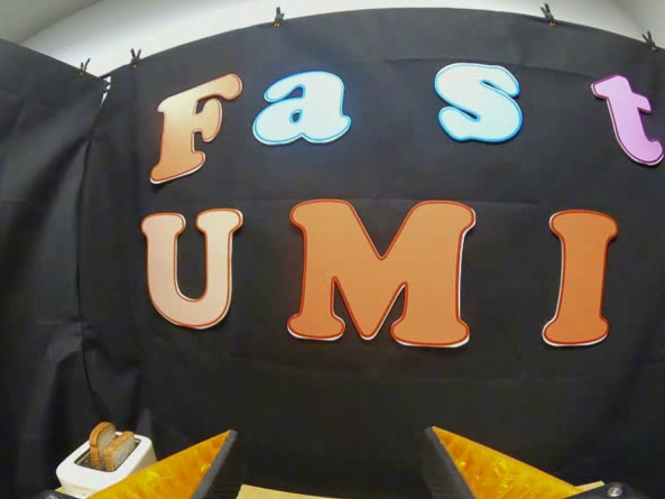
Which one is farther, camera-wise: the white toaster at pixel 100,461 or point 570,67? point 570,67
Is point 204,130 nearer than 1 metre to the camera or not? Yes
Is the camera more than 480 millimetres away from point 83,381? Yes
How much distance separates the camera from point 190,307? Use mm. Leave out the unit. 781
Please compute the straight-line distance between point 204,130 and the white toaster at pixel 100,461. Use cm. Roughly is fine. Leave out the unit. 82
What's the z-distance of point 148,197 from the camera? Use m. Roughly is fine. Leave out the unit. 0.85
